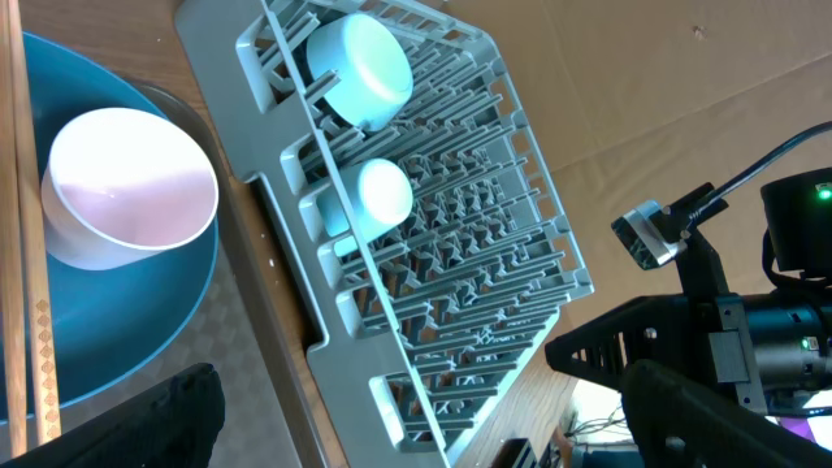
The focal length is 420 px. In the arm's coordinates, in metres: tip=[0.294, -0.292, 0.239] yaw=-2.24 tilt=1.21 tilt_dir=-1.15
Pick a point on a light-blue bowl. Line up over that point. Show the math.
Light-blue bowl: at (122, 307)
Spot straight below the gripper: (68, 435)
Offset right in the image ≈ -0.002 m
Offset up in the image ≈ 0.070 m
Image right, in the arm's axes = (cos(yaw), sin(yaw)) = (cos(-2.24), sin(-2.24)) = (-0.620, -0.784)
Image up, in the arm's axes = (-sin(yaw), cos(yaw)) = (0.784, -0.620)
Move = offset right × image right + offset up × image up = -0.002 × (-0.620, -0.784) + 0.070 × (0.784, -0.620) = (0.056, -0.042) m
New position = tip + move = (0.294, -0.292) + (0.056, -0.042) = (0.350, -0.334) m
Length of the move = √(0.056² + (-0.042)²) = 0.070 m
Lined up to begin with (within 0.02 m)? 0.070 ≥ 0.02, so no
